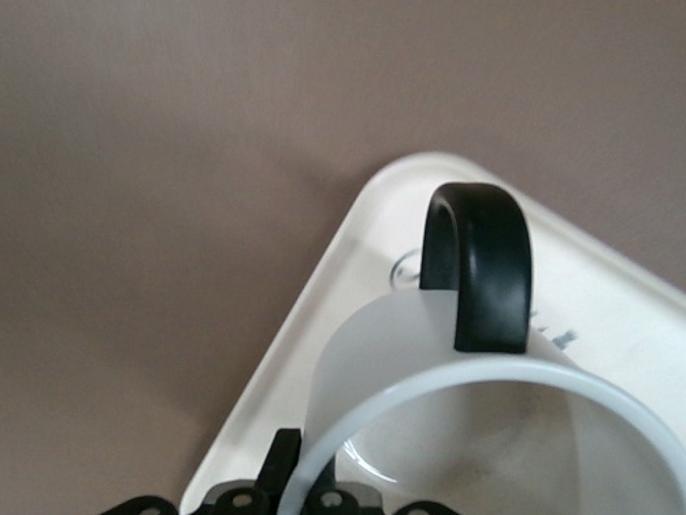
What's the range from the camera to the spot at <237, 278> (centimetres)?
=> 23.9cm
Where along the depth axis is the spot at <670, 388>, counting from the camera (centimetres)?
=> 23.9cm
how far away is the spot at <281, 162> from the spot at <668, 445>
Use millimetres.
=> 177mm
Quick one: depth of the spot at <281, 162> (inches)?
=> 9.2in
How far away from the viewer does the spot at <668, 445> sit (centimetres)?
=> 11.0cm
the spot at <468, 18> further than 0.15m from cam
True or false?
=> True
